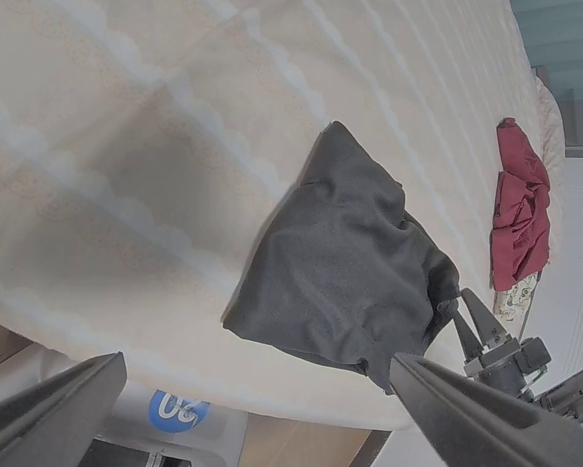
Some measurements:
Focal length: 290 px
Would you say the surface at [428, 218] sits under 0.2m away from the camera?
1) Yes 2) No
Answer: 2
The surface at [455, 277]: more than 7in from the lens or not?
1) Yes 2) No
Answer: 1
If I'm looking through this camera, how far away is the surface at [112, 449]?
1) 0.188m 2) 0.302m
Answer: 2
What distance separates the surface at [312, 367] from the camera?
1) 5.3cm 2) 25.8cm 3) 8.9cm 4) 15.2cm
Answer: 2
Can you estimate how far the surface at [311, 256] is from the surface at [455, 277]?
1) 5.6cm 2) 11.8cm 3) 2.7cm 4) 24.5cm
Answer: 4
